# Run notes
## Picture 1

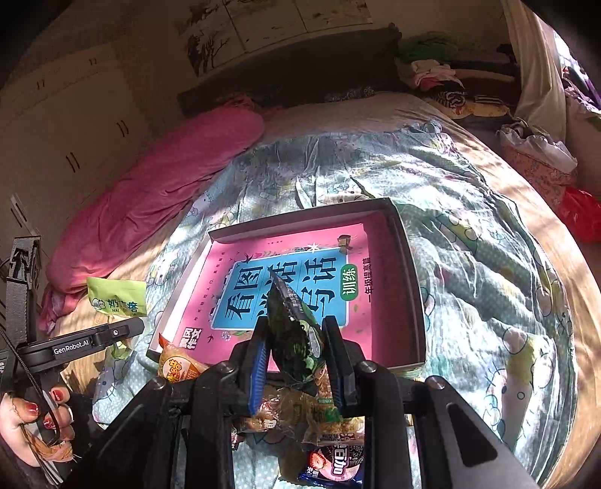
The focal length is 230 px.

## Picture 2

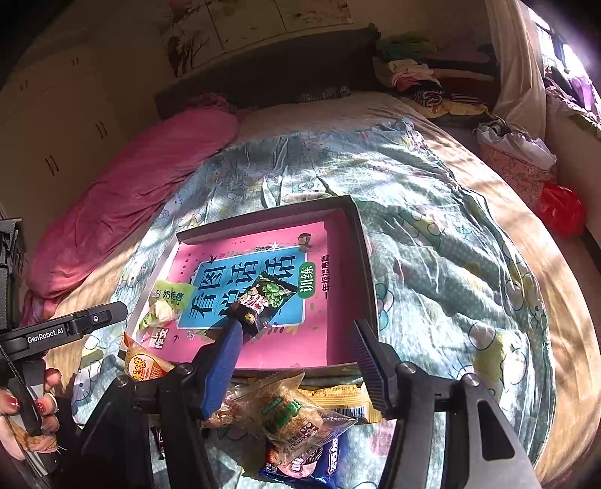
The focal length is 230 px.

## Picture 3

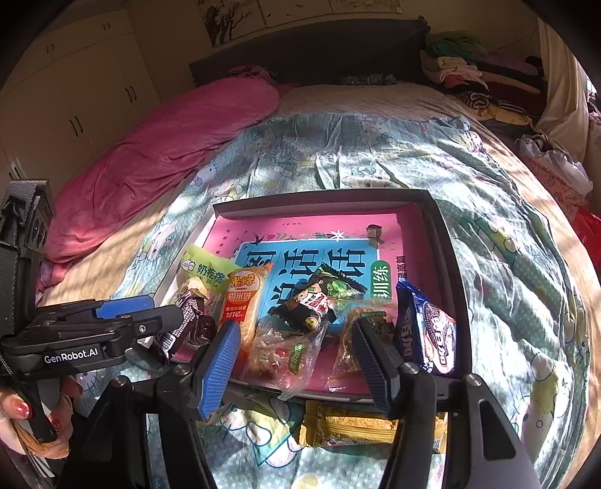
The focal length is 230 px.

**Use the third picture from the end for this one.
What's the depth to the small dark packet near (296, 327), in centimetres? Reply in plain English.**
Seen from the camera, the small dark packet near (296, 327) lies at a depth of 9.9 cm.

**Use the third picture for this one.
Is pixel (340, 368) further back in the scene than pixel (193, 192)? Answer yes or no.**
No.

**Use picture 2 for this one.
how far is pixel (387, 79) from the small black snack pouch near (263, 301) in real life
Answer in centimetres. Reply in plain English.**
The 3D distance between the small black snack pouch near (263, 301) and pixel (387, 79) comes to 171.7 cm.

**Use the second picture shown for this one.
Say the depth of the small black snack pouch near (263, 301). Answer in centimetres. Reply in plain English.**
Relative to the camera, the small black snack pouch near (263, 301) sits at a depth of 22.4 cm.

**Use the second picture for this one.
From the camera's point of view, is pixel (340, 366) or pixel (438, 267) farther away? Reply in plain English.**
When pixel (438, 267) and pixel (340, 366) are compared by camera distance, the farther is pixel (438, 267).

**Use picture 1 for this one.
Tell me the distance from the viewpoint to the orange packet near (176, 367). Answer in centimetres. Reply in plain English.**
The orange packet near (176, 367) lies at roughly 17.1 cm from the camera.

